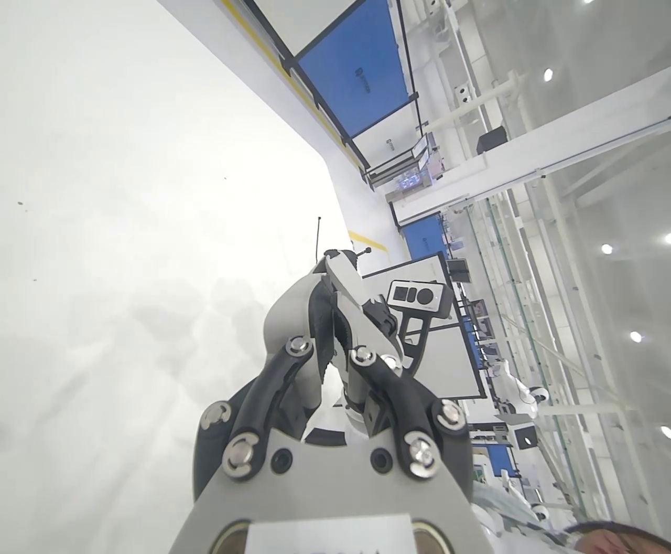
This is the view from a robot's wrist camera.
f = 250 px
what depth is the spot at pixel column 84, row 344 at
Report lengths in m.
0.157 m.

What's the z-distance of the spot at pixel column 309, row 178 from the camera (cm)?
54.5 cm.

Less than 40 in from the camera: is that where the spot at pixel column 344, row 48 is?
No.

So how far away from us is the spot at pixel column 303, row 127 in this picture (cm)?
196.6 cm.

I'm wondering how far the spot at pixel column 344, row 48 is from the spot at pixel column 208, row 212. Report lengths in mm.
2500 mm.

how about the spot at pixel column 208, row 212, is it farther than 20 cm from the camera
Yes.

